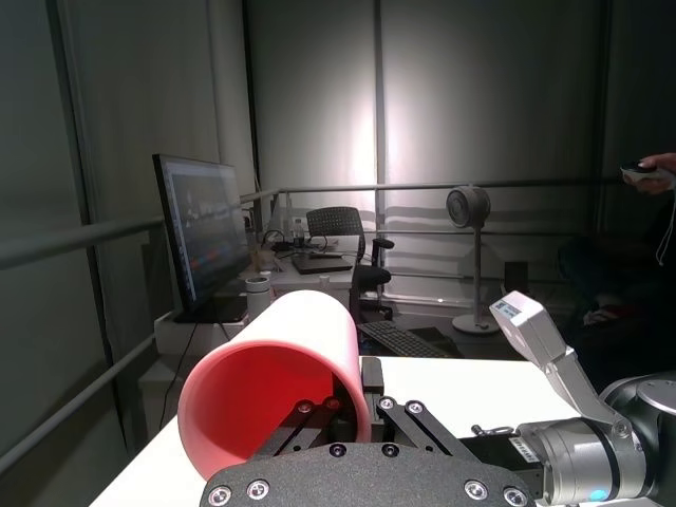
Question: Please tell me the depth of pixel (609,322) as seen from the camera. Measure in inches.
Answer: Pixel (609,322) sits about 64.1 in away.

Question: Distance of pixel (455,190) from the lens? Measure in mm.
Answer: I'd estimate 2775 mm.

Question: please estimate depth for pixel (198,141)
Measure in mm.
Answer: Close to 2110 mm.

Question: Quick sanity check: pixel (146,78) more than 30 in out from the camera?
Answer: Yes.

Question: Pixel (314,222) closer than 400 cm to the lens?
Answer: Yes.

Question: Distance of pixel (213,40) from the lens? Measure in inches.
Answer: About 96.6 in from the camera.

